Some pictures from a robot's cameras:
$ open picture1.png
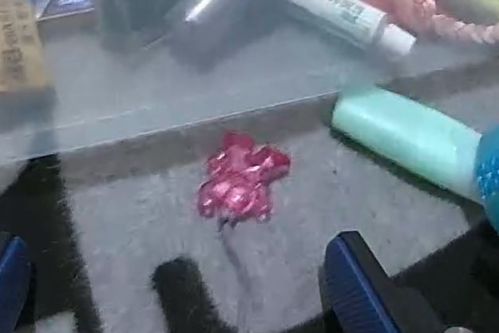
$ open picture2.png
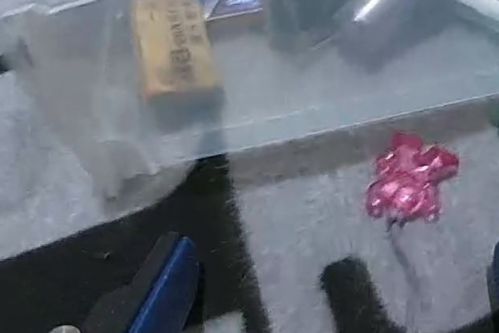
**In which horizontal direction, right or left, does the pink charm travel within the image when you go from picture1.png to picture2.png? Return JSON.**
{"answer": "right"}

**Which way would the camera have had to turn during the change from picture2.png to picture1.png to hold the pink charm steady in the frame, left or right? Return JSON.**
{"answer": "left"}

